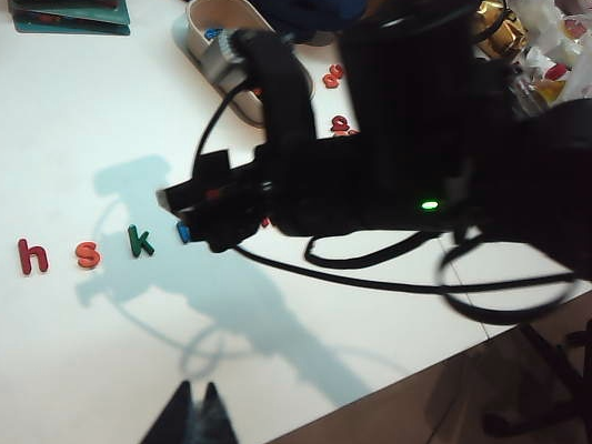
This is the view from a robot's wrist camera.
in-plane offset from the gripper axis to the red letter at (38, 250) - left 17.7 cm, down 17.7 cm
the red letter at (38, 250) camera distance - 44.7 cm
